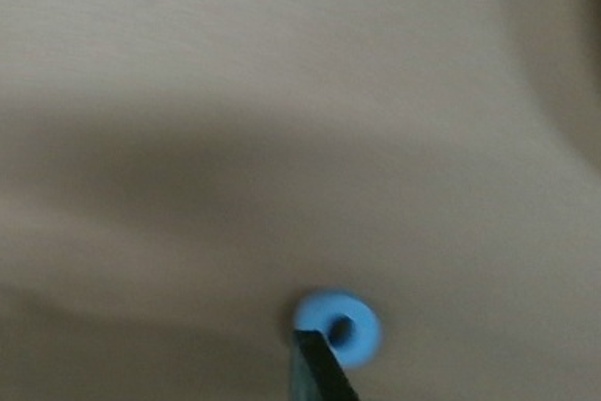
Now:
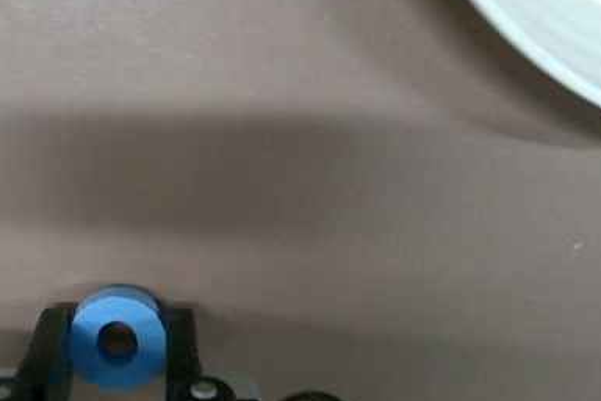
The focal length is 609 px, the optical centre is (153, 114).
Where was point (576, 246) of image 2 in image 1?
out of view
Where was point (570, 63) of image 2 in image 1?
out of view
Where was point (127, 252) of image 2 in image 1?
[351, 256]
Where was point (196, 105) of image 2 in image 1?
[428, 151]
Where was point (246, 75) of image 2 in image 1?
[471, 134]
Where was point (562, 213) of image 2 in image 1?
out of view
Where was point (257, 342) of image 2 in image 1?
[435, 340]
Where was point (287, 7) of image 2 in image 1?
[514, 86]
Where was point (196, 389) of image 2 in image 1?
on the gripper
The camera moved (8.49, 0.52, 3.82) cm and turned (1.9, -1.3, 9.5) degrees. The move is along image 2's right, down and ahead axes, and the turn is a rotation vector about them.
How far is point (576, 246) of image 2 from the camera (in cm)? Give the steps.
Same point in image 1: out of view, so can't triangulate
Depth ≈ 16.0 cm
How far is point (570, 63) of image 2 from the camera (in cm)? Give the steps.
Same point in image 1: out of view, so can't triangulate
Depth ≈ 13.4 cm
